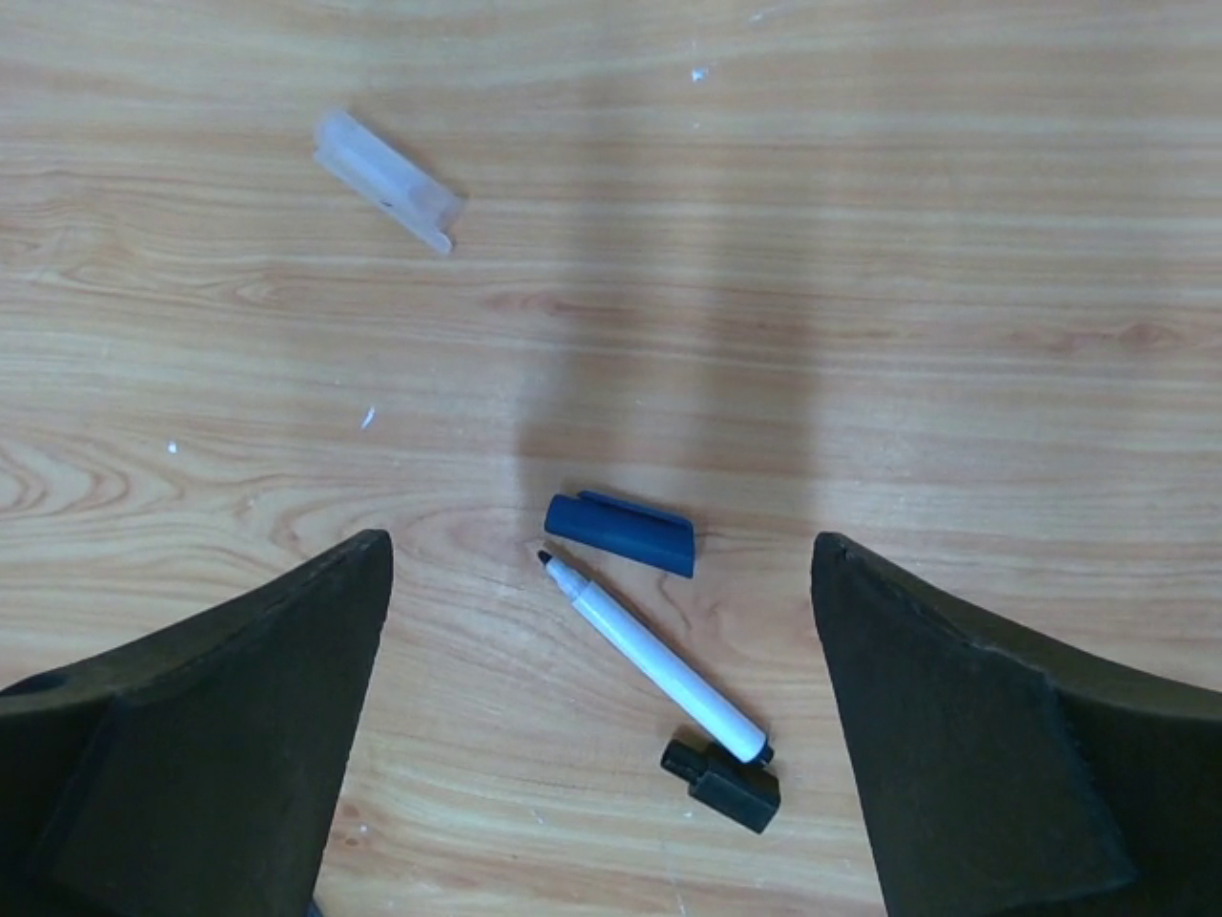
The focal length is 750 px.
Give the true size of the black cap at pixel (736, 788) along its longest axis. Measure in centimetres. Leave out the unit. 3.5
Compute the real length of the dark blue pen cap at pixel (652, 535). Measure in centimetres. Leave out the unit. 4.0
